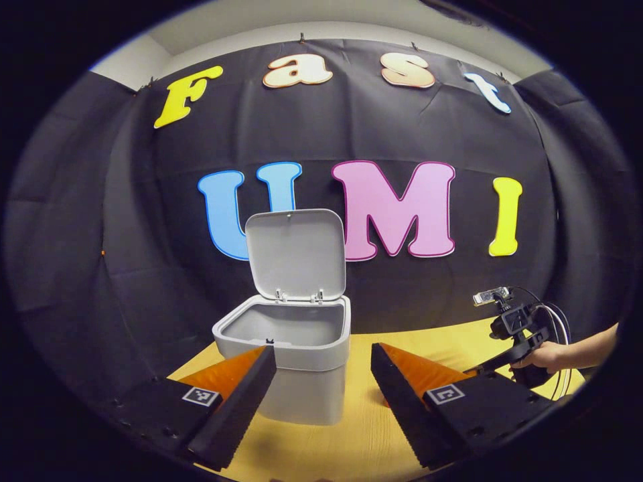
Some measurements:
Distance (the garbage bin at (289, 355), the point at (423, 199)): 540 mm
the point at (392, 146) distance from viewpoint: 525 mm
the garbage bin at (289, 355) z distance from camera: 232 mm
